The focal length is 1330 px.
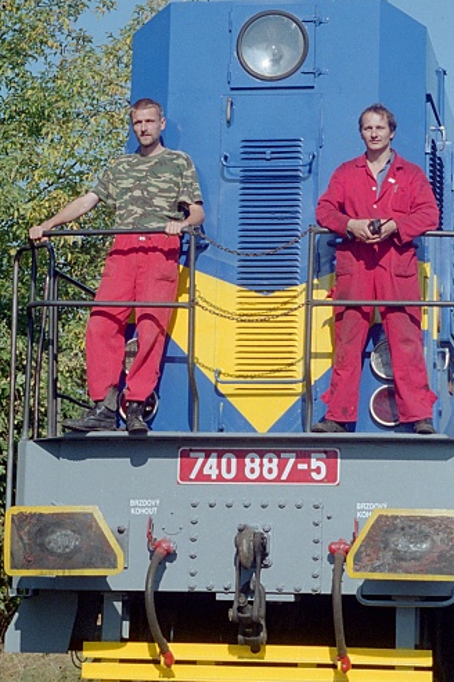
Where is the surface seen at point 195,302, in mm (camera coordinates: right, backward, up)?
(-156, -6675, 191)

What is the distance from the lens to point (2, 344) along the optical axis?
10.1 meters

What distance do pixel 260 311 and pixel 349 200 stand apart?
30.8 inches

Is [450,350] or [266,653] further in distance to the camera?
[450,350]

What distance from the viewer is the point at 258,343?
6893 millimetres

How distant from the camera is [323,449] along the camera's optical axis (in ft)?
20.0

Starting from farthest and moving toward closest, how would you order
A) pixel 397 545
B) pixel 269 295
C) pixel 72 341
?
1. pixel 72 341
2. pixel 269 295
3. pixel 397 545

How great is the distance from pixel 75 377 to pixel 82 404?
4505mm

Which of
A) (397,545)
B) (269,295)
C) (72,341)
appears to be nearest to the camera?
(397,545)

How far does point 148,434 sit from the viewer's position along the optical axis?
6165mm

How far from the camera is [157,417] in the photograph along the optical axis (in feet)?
22.9

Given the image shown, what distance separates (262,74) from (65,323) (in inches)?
187

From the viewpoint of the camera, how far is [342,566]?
5898mm

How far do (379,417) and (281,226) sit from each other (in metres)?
1.18

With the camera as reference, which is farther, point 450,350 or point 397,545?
point 450,350

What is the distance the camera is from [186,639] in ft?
23.3

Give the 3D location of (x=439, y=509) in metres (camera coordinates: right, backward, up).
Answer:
(0.92, -5.80, -0.73)

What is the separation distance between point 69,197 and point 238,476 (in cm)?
576

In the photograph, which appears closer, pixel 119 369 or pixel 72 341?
pixel 119 369

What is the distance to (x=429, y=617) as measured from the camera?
665 cm

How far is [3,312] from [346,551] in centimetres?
628

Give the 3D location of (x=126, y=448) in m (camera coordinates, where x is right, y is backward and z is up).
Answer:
(-0.47, -6.28, -0.50)

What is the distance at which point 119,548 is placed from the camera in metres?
6.05
